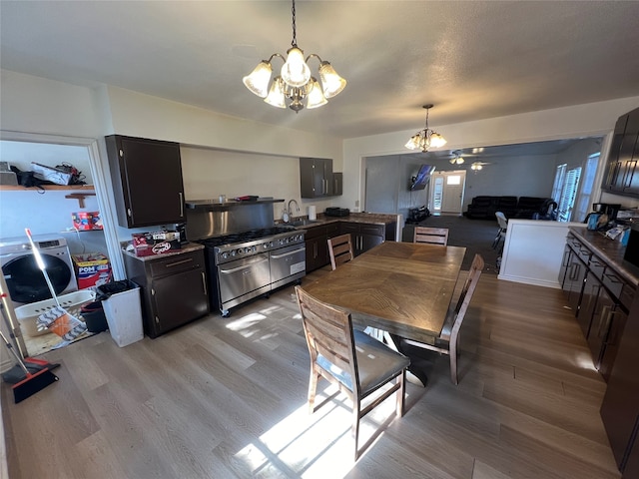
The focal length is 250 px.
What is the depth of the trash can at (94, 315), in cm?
255.5
